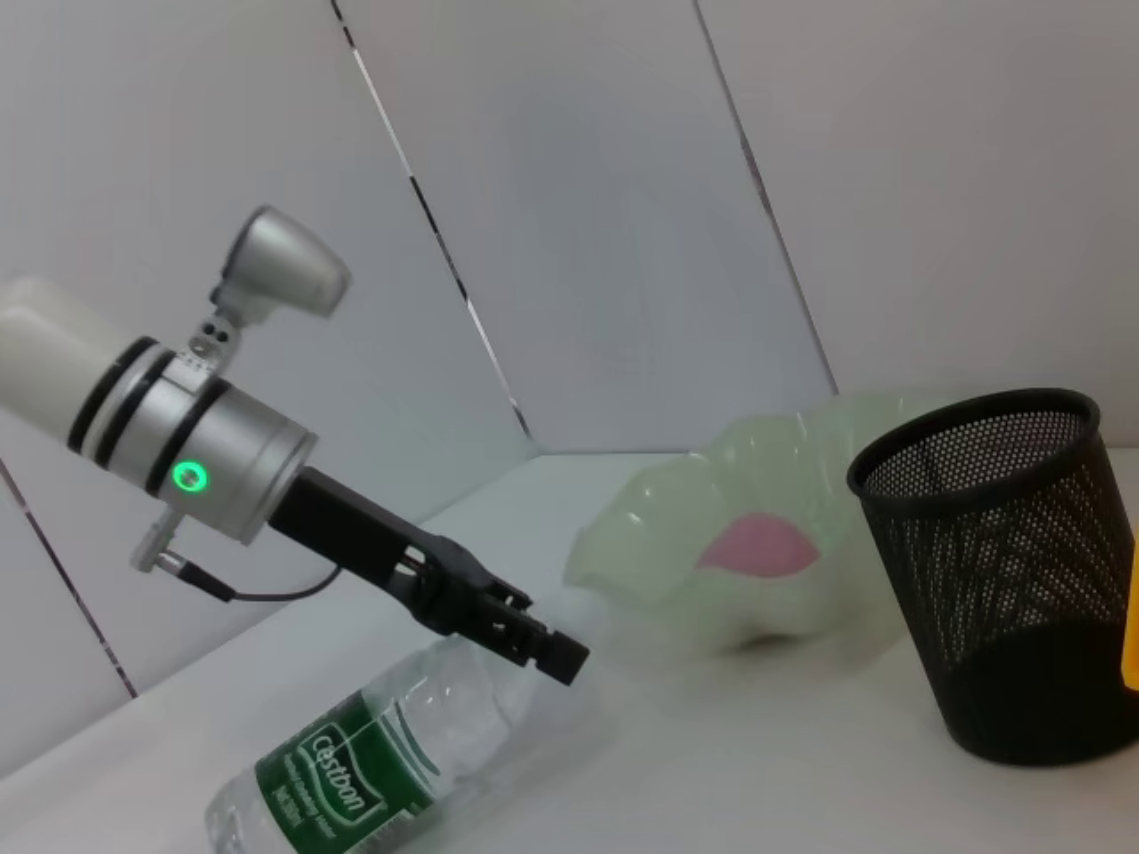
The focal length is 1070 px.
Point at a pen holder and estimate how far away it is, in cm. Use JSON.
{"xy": [1006, 570], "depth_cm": 34.4}
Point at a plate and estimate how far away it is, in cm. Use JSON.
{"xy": [623, 554], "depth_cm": 58.8}
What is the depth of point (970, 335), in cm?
59.2
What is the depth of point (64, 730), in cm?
82.9
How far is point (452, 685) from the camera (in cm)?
45.1
